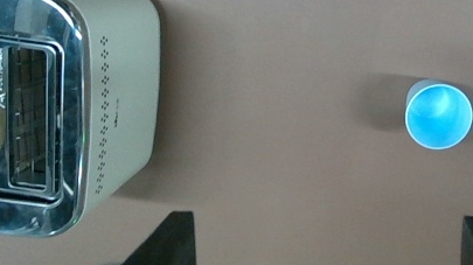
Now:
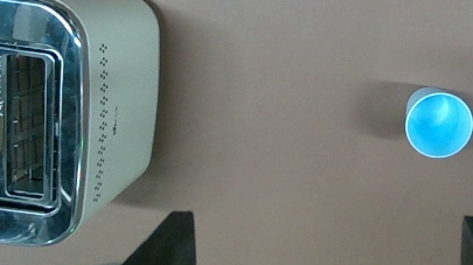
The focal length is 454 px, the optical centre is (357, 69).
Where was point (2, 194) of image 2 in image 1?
[5, 185]
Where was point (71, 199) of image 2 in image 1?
[73, 190]
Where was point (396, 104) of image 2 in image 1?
[396, 96]
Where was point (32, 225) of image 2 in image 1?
[35, 219]
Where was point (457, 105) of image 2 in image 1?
[456, 97]
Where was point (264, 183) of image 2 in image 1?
[265, 176]
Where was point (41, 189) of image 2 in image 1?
[43, 181]
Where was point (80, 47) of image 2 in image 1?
[80, 39]
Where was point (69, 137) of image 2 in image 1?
[71, 129]
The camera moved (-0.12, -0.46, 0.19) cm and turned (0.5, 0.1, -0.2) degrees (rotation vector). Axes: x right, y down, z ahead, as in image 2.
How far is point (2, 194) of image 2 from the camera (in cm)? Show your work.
In image 1: (5, 185)
Lens distortion: small
With the camera's turn undone = (5, 185) rotated by (-0.5, -0.1, 0.2) degrees = (3, 188)
Parallax in y = 188 - 194 = -6 px, too small to triangulate
Depth by eye ≈ 43.7 cm
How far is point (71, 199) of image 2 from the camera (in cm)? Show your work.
In image 1: (73, 190)
Lens distortion: small
With the camera's turn undone = (73, 190) rotated by (-0.5, -0.1, 0.2) degrees = (71, 193)
Parallax in y = 193 - 199 = -6 px, too small to triangulate
Depth by eye ≈ 43.8 cm
